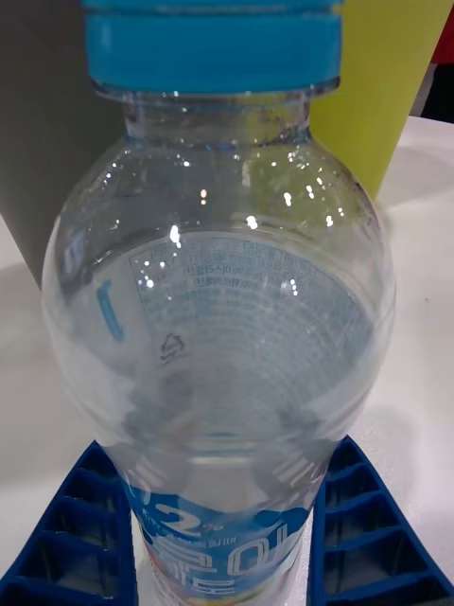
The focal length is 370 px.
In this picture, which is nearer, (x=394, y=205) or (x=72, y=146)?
(x=72, y=146)

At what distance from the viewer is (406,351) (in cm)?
27.5

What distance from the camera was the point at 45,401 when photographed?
0.787 feet

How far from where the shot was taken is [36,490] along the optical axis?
0.197 meters

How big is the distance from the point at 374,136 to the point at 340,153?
3.6 centimetres

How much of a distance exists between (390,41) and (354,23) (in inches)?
1.39

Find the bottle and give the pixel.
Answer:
(218,312)

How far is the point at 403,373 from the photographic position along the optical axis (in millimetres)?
259

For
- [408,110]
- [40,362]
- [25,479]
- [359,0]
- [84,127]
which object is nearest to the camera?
[84,127]

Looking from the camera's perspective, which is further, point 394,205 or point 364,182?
point 394,205

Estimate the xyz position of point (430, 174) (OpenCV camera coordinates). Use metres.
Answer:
(0.298, -0.189, 0.536)

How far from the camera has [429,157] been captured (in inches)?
23.29

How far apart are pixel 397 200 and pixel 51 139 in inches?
16.77

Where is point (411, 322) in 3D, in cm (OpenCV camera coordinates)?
(15.1, 1.4, 29.9)

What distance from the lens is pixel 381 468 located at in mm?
207

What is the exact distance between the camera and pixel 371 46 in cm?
30.8

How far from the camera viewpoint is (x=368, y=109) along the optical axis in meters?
0.343

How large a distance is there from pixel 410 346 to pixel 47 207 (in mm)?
264
